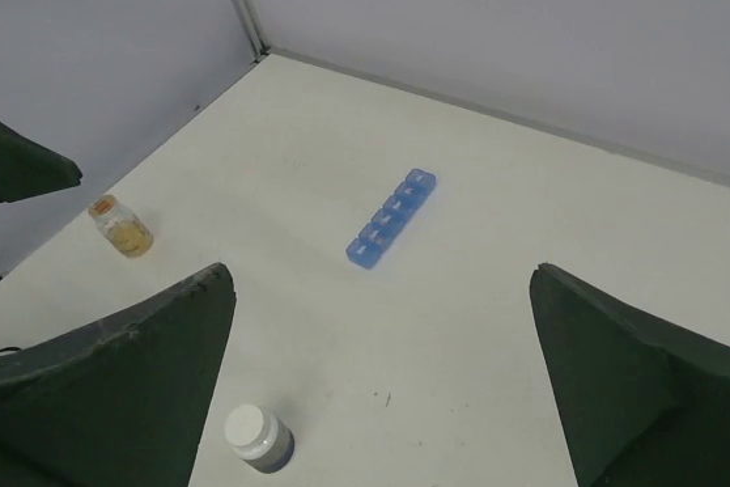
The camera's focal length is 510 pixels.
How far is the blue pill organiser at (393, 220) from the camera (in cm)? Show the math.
Actual size ≈ 17.1 cm
Edges: (354, 264), (429, 173)
Size in pixels = √((429 - 354)² + (264 - 173)²) = 118 px
Depth = focal length · actual size / size in pixels = 510 · 17.1 / 118 = 73.9 cm
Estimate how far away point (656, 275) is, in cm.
59.7
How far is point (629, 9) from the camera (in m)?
0.61
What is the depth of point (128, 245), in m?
0.73
